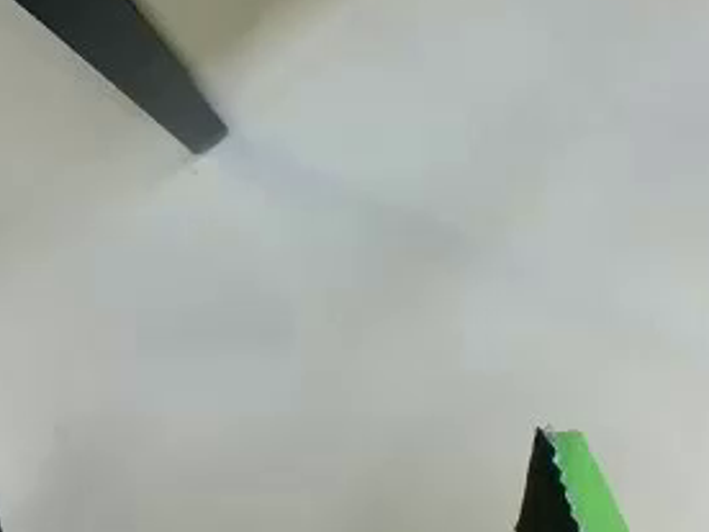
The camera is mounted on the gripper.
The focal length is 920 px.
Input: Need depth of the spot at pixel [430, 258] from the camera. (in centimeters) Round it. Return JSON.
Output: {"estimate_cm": 23}
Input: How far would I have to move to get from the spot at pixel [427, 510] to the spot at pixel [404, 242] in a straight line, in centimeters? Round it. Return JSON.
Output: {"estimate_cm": 7}
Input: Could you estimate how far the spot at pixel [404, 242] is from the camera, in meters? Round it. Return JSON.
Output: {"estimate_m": 0.23}
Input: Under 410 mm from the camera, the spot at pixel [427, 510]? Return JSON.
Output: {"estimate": true}
